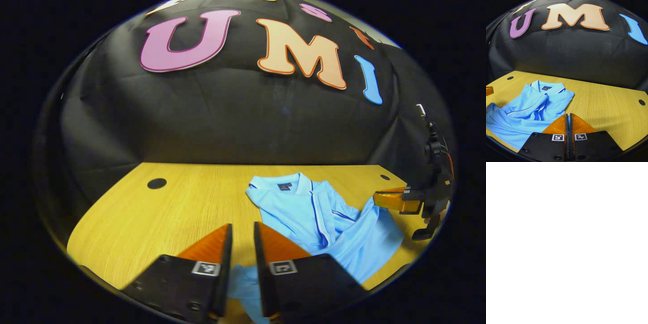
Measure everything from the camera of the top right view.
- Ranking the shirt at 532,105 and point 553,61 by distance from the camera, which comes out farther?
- Point 553,61
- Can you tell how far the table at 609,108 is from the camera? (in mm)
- 214 mm
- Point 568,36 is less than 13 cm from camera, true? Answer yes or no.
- No
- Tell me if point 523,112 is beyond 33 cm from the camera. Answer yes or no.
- No
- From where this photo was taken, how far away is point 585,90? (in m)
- 0.316 m
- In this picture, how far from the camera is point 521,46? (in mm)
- 360 mm
